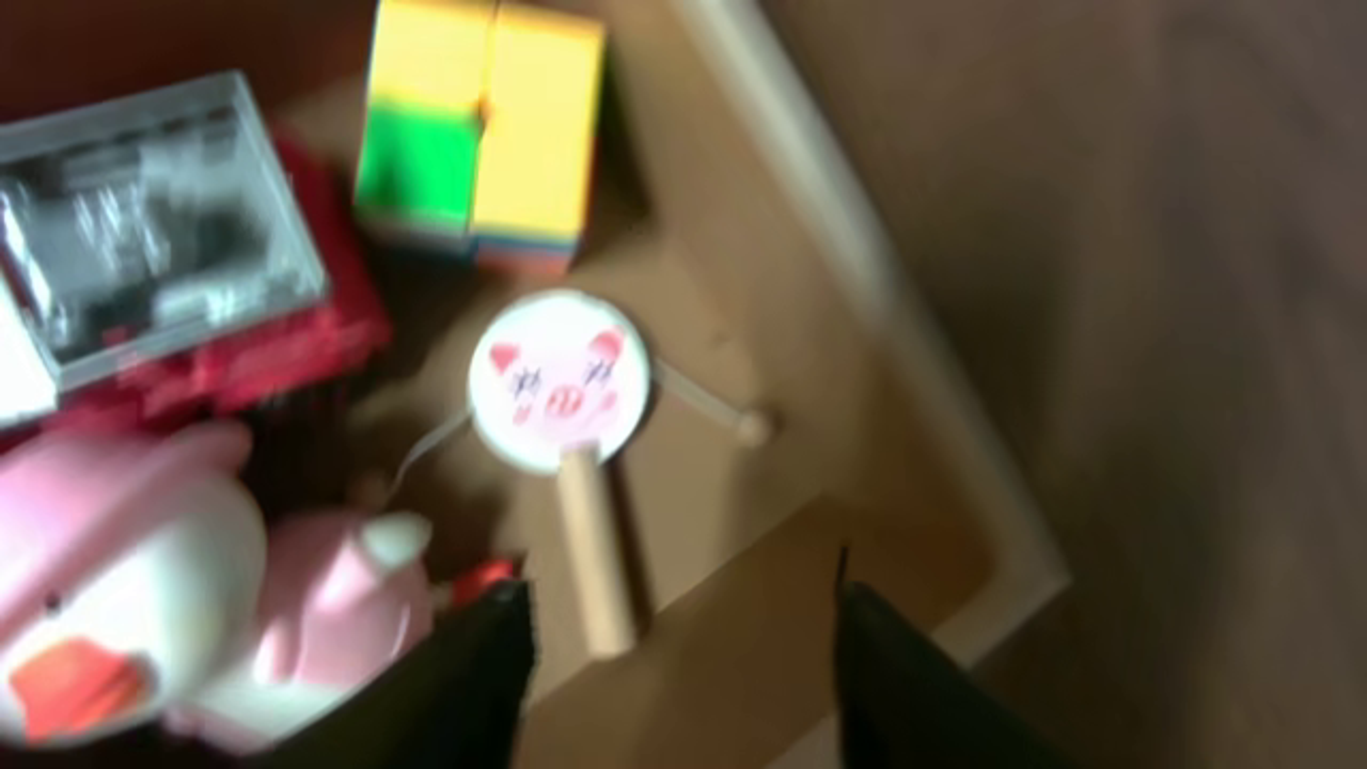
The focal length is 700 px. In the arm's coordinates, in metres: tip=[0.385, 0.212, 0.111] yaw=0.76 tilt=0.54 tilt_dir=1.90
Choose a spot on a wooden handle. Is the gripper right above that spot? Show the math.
Wooden handle: at (586, 500)
Going straight down, the gripper lands at: (586, 522)
Gap right in the image ≈ 0.000 m
Gap up in the image ≈ 0.006 m
Image right, in the arm's axes = (cos(yaw), sin(yaw)) = (cos(0.76), sin(0.76)) = (0.725, 0.689)
Image up, in the arm's axes = (-sin(yaw), cos(yaw)) = (-0.689, 0.725)
Move = gap right × image right + gap up × image up = 0.000 × (0.725, 0.689) + 0.006 × (-0.689, 0.725) = (-0.004, 0.004) m
Target = tip + move = (0.385, 0.212) + (-0.004, 0.004) = (0.381, 0.216) m
Length of the move = √((-0.004)² + 0.004²) = 0.006 m
Lined up (within 0.02 m)? 0.006 < 0.02, so yes
